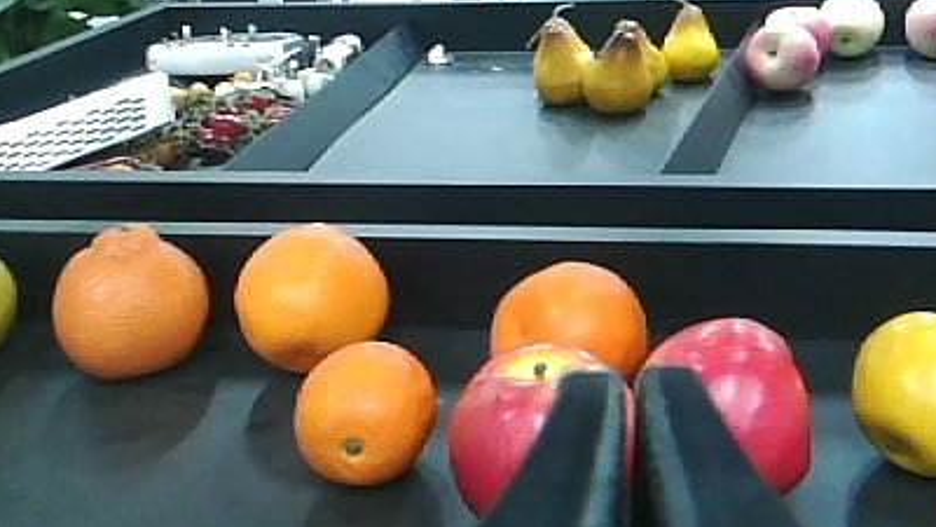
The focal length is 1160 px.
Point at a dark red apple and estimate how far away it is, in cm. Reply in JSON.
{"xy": [745, 364], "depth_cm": 56.4}
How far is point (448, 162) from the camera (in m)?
1.143
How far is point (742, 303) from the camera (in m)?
0.766
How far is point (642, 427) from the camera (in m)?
0.104
